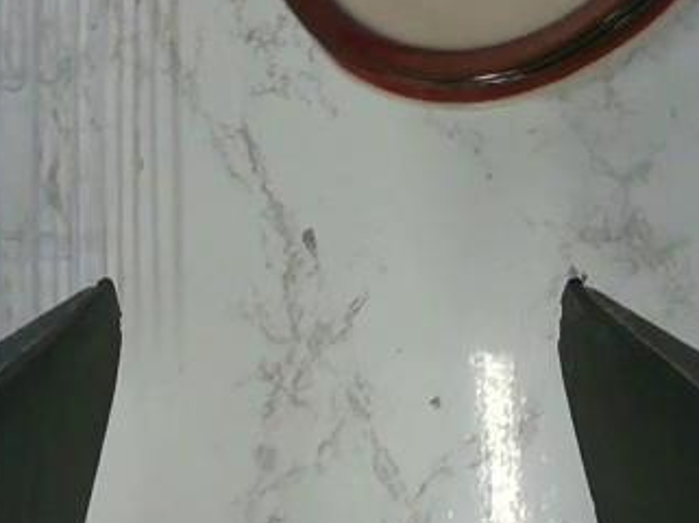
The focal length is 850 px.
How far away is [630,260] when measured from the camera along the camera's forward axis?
33.0 centimetres

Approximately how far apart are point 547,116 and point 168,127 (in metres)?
0.211

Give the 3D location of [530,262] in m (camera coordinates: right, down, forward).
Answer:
(0.074, 0.000, 0.351)

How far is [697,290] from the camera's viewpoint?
0.317m

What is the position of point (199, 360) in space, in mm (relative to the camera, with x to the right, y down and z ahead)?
(-77, 50, 443)

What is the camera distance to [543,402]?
1.140 feet

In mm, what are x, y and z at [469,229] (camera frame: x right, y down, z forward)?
(51, -14, 365)

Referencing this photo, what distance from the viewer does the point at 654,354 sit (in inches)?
4.28

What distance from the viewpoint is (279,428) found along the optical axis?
415 mm

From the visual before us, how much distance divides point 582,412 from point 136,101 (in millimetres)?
384

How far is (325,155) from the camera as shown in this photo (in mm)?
404

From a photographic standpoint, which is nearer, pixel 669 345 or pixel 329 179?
pixel 669 345

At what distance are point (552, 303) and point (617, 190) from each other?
52 mm

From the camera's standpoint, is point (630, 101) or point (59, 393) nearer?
point (59, 393)

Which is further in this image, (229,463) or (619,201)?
(229,463)

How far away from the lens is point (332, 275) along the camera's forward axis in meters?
0.401

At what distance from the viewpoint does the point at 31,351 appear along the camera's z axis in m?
0.112

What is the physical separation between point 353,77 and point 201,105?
0.118m

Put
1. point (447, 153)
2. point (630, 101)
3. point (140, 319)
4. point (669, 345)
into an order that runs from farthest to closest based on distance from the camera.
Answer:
point (140, 319), point (447, 153), point (630, 101), point (669, 345)

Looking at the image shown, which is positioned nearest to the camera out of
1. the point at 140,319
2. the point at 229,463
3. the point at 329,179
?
the point at 329,179

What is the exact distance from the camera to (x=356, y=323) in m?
0.394

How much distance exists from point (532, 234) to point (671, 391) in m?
0.255

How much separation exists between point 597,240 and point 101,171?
285 millimetres
